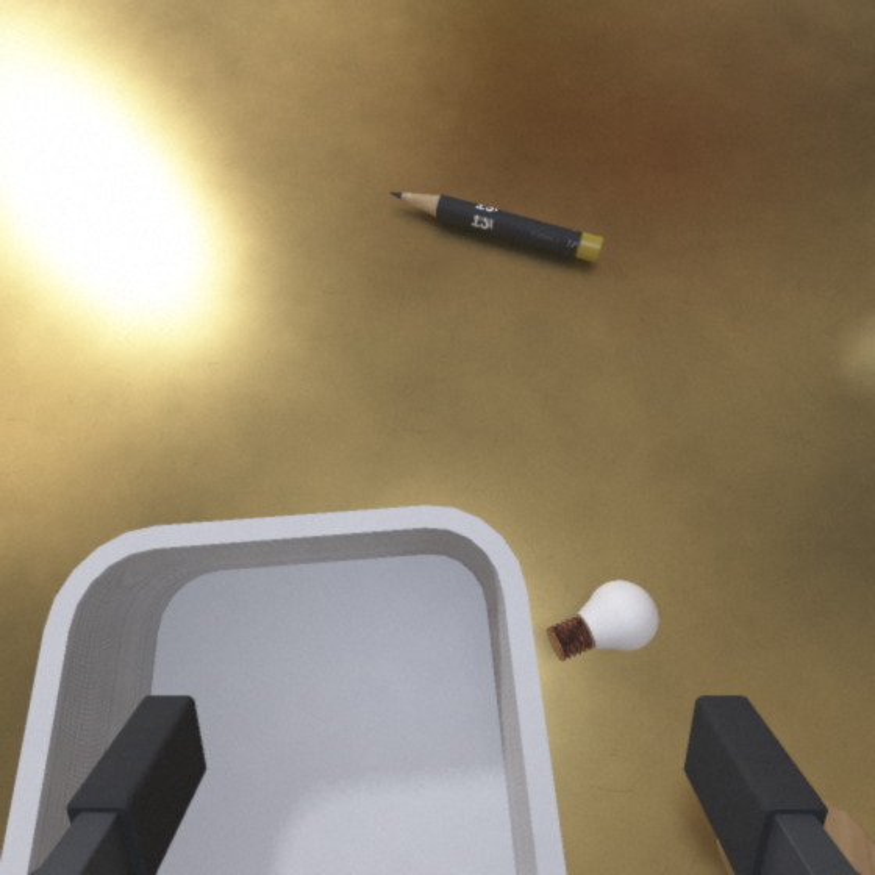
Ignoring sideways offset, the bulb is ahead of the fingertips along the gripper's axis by 83 millimetres.
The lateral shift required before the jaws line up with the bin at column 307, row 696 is 54 millimetres left.
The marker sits 253 millimetres from the gripper's fingertips.
